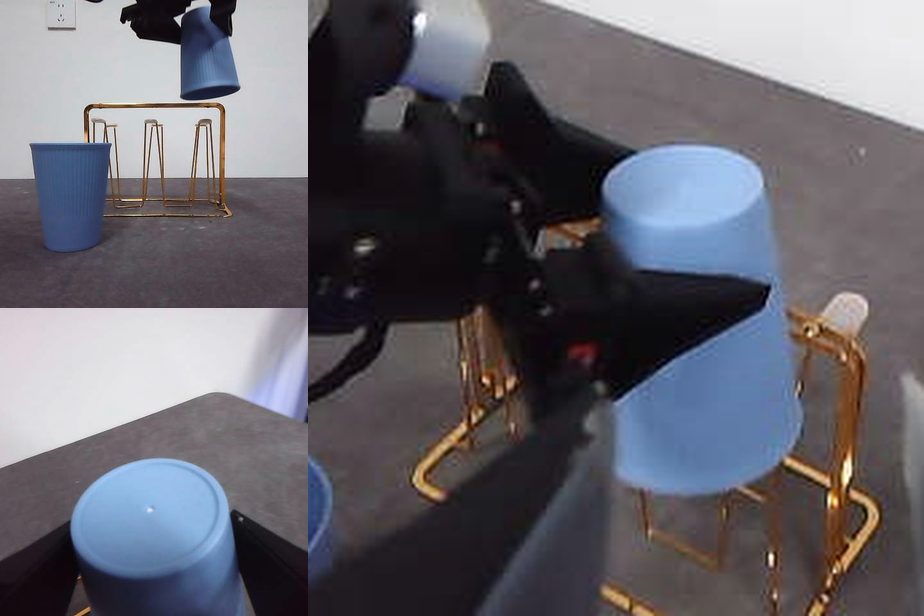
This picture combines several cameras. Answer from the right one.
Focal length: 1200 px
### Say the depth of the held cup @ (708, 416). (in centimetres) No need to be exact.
Roughly 43 centimetres from the viewpoint.

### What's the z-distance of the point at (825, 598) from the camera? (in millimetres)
Estimated at 615 millimetres.

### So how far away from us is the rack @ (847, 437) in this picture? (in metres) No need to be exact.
About 0.55 metres from the camera.

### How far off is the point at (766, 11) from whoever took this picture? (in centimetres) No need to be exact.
Roughly 94 centimetres.

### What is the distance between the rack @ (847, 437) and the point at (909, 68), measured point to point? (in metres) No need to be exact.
The distance is about 0.45 metres.

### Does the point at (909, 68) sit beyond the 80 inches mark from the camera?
No.

